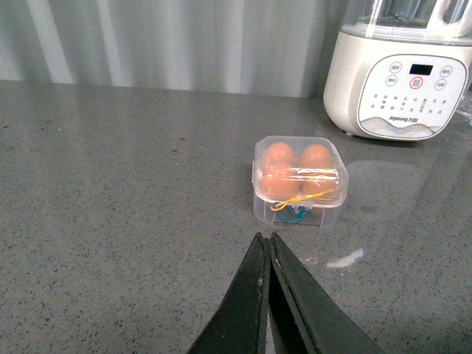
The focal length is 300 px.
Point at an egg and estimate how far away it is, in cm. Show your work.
Pixel: (315, 156)
Edge pixels: (299, 156), (331, 156)
Span in pixels = 331 - 299 = 32 px
True span ~ 3.8 cm
Distance = focal length * true span / span in pixels = 300 * 3.8 / 32 = 35.6 cm
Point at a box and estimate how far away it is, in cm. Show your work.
Pixel: (300, 177)
Edge pixels: (252, 179), (348, 182)
Span in pixels = sqrt((348 - 252)**2 + (182 - 179)**2) = 96 px
True span ~ 10.0 cm
Distance = focal length * true span / span in pixels = 300 * 10.0 / 96 = 31.2 cm
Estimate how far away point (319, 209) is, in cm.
31.0
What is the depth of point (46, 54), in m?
0.714
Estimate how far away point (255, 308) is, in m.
0.065
